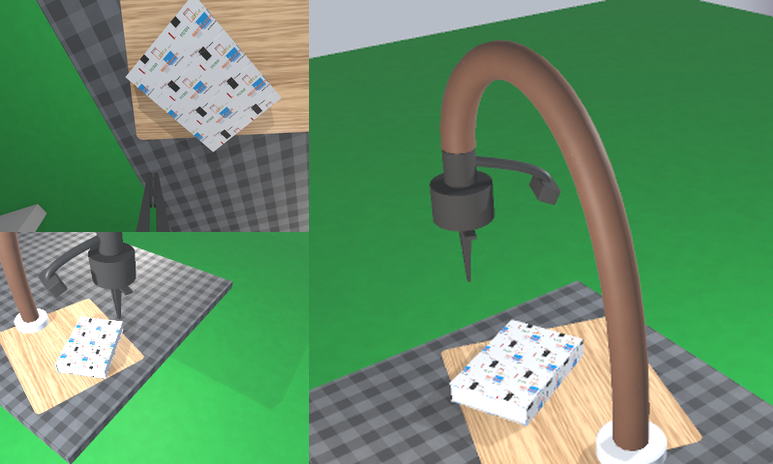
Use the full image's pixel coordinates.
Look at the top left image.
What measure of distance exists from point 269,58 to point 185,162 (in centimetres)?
21.4

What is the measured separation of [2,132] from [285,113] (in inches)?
60.99

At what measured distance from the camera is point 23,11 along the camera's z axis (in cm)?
86.6

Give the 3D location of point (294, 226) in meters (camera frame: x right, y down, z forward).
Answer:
(0.323, 0.254, 0.386)

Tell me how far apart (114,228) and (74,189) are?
57.2 centimetres

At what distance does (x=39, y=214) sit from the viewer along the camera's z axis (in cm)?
141.7

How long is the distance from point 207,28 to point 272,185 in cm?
32.9

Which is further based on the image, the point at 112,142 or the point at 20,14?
the point at 112,142

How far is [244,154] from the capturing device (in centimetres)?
30.5

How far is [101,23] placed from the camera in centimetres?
22.2

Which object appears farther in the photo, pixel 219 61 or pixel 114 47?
pixel 114 47

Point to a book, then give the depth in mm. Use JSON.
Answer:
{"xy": [202, 77], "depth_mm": 219}

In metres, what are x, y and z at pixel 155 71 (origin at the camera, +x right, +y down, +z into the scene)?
(0.002, -0.057, 0.216)

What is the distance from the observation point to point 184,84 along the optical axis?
0.731ft

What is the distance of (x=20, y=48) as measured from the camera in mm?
938

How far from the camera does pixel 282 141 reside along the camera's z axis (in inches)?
11.56

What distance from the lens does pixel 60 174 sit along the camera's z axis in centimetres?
130.9

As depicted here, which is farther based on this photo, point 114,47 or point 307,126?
point 307,126
